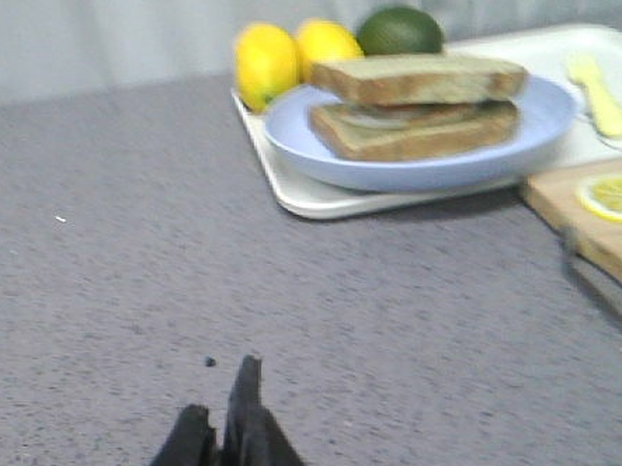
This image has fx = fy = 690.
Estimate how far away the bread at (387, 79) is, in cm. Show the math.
True size ~ 15.5 cm
Edges: (310, 82), (525, 76)
Size in the image = sqrt((525 - 310)**2 + (82 - 76)**2) = 215 px
Distance = focal length * true size / size in the image = 690 * 15.5 / 215 = 49.7 cm
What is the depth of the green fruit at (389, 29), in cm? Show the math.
True size ~ 7.2 cm
Edges: (358, 31), (439, 28)
Size in the image = sqrt((439 - 358)**2 + (31 - 28)**2) = 81 px
Distance = focal length * true size / size in the image = 690 * 7.2 / 81 = 61.3 cm
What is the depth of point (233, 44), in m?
0.745
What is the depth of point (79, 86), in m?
0.747
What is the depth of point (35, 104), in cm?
74.6
